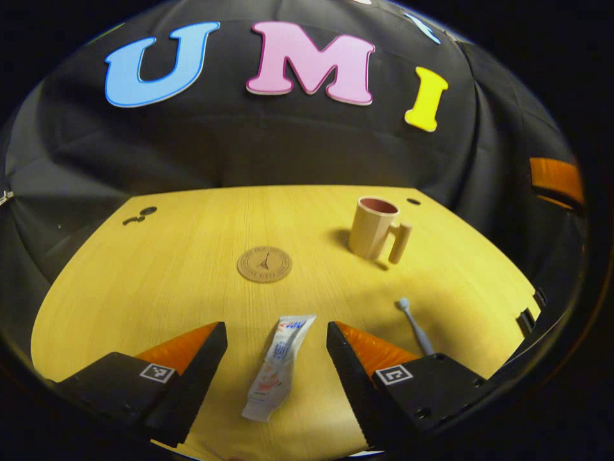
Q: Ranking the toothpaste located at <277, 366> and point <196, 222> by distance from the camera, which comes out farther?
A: point <196, 222>
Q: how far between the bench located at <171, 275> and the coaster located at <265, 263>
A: 163 mm
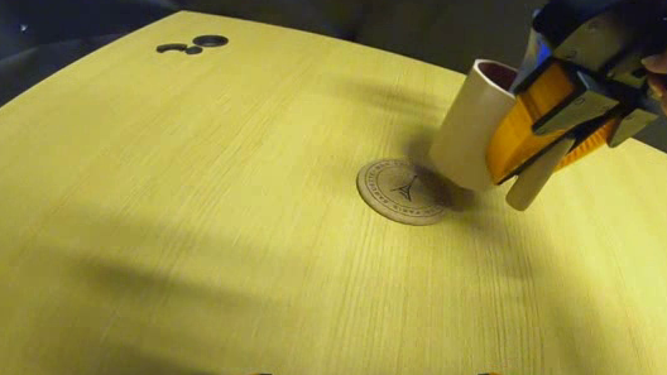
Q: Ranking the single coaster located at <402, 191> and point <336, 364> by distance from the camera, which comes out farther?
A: the single coaster located at <402, 191>
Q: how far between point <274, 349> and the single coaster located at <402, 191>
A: 208 mm
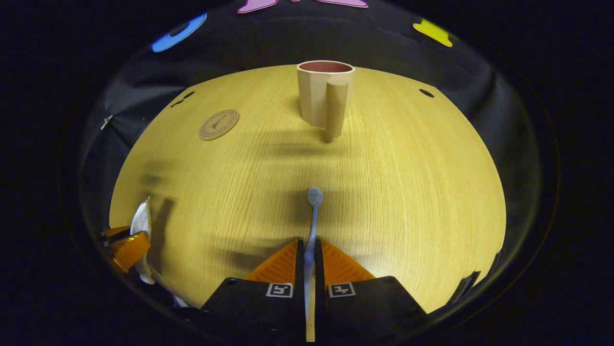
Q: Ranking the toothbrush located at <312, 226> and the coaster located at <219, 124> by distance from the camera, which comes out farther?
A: the coaster
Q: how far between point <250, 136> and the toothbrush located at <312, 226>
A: 174 mm
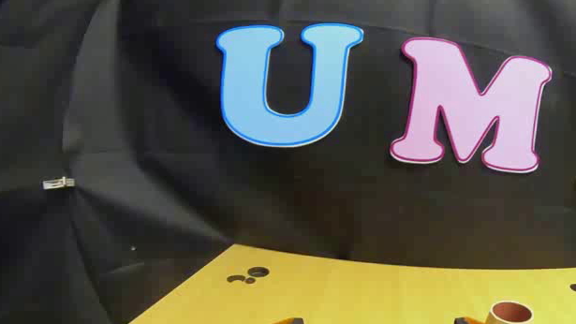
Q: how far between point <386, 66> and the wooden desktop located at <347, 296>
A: 579 mm
